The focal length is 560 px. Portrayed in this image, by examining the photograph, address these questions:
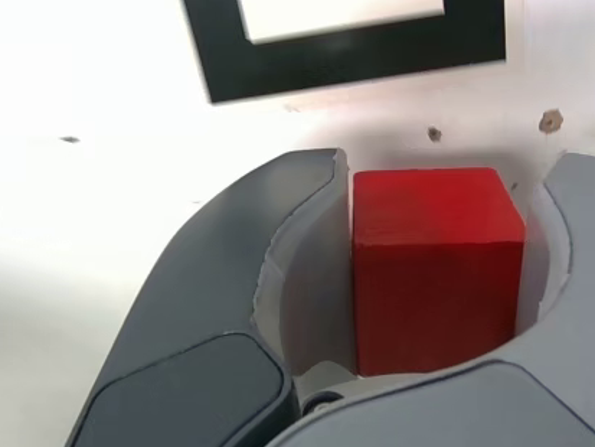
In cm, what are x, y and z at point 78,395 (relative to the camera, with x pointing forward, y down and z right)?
(26.7, 7.9, -10.0)

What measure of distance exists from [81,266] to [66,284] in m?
0.012

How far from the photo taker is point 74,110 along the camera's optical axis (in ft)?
0.645

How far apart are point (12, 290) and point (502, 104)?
0.671ft

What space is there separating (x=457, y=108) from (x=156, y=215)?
115 mm

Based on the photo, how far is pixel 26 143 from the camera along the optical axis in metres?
0.205

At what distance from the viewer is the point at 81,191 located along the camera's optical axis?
0.212 m

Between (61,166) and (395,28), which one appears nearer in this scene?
(395,28)

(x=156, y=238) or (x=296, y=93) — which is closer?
(x=296, y=93)

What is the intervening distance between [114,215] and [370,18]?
118 millimetres

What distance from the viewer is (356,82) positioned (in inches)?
7.08

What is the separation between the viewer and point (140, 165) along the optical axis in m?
0.204

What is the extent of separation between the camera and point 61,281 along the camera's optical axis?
235 millimetres

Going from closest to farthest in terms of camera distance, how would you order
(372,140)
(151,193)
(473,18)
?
1. (473,18)
2. (372,140)
3. (151,193)

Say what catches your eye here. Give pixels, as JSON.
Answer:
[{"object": "red cube", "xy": [434, 279]}]

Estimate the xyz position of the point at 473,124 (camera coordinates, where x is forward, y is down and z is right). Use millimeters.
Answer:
(182, -33, 58)

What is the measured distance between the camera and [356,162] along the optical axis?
0.636 feet

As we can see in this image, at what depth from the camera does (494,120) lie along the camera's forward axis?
0.180 meters
